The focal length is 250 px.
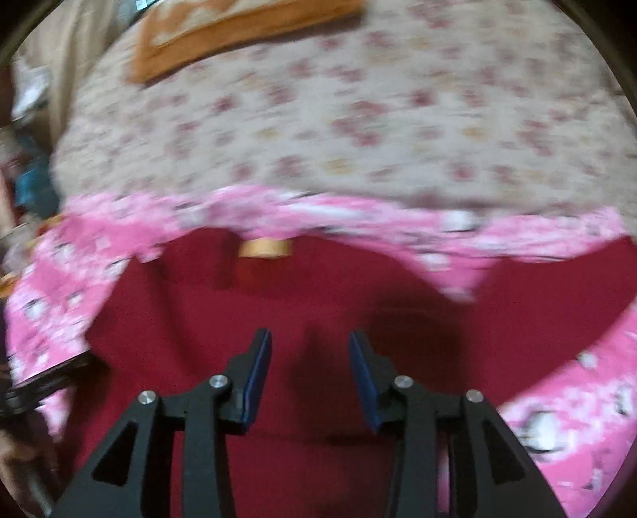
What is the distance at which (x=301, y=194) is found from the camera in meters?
0.24

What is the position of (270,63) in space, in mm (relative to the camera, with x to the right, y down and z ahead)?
(-49, -276, 233)

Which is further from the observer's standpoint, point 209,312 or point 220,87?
point 220,87

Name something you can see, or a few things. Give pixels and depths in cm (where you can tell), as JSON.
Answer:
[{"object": "red garment", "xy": [319, 287], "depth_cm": 21.4}, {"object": "pink blanket", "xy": [557, 379]}, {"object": "label", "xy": [265, 247], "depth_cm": 25.4}]

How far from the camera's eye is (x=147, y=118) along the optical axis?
0.959ft

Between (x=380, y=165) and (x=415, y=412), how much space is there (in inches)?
9.20

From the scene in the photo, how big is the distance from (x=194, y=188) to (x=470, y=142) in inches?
13.84

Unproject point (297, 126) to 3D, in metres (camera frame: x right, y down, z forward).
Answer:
(-0.012, -0.172, 0.251)

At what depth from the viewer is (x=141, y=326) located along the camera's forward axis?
0.19 metres

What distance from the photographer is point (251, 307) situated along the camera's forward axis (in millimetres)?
209

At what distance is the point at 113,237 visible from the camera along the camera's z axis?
339 millimetres

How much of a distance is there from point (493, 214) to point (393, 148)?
0.13 metres

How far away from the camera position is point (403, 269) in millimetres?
207

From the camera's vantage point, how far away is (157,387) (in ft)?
0.52

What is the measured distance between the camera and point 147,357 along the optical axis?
17.3 cm

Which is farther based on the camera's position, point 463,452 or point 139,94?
point 139,94

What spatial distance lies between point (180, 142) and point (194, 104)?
0.199ft

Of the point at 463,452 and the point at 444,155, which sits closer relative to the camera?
the point at 463,452
